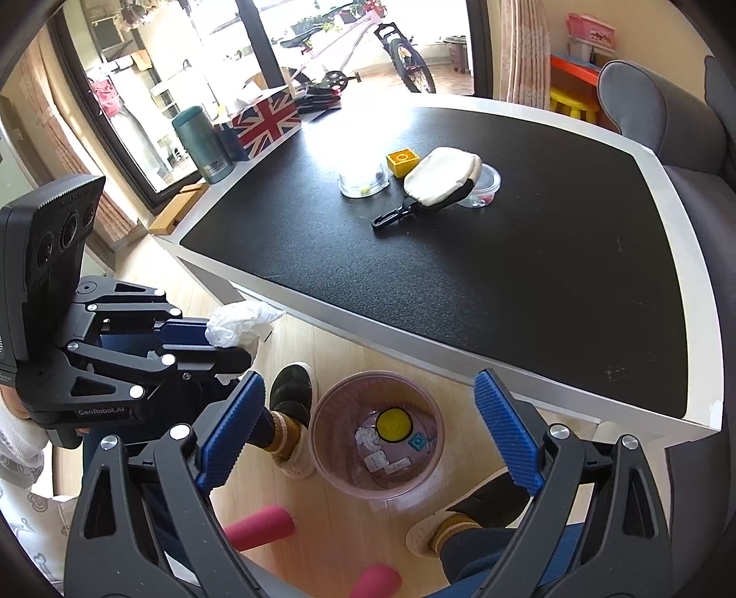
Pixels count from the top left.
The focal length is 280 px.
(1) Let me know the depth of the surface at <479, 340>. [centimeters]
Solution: 19.1 cm
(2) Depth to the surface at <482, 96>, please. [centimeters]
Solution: 118.2 cm
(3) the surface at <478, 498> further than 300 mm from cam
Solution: yes
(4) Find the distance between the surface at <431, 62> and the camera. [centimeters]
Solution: 201.1 cm
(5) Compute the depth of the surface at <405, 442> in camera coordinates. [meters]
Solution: 0.538 m
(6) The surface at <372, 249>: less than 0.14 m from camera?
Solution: no
